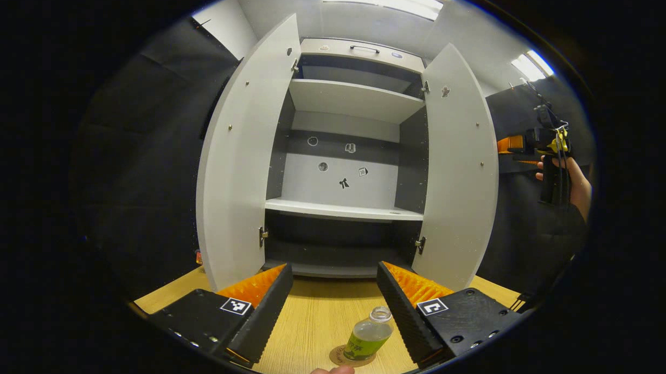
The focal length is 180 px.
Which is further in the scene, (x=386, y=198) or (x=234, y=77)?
(x=386, y=198)

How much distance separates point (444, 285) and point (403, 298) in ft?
1.202

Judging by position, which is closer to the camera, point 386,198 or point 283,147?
point 283,147

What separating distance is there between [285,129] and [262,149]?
0.272 metres

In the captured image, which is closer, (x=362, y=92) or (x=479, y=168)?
(x=479, y=168)

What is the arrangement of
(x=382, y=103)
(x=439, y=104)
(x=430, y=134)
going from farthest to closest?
(x=382, y=103)
(x=430, y=134)
(x=439, y=104)

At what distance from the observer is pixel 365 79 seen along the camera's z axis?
59.0 cm

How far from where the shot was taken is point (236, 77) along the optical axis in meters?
0.167

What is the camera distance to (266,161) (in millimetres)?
392

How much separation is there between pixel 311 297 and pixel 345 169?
0.557 meters

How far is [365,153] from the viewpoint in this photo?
704 mm

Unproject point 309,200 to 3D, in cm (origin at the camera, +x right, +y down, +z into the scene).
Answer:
(-9.6, 6.4, 69.9)

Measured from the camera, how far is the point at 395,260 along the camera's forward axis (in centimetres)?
52.8

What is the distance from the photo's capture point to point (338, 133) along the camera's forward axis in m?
0.696

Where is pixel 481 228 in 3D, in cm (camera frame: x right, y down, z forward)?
(29.2, 9.1, 23.7)

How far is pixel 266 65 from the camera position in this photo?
24.0 cm

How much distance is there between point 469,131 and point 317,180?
57.0cm

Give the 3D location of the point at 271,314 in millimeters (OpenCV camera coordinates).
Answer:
(-40, 93, 77)

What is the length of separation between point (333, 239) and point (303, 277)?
0.720 feet

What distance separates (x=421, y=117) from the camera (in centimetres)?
51.7

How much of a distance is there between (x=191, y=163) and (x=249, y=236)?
639 mm

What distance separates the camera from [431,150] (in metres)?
0.451

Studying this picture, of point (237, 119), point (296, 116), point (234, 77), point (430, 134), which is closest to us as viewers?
point (234, 77)
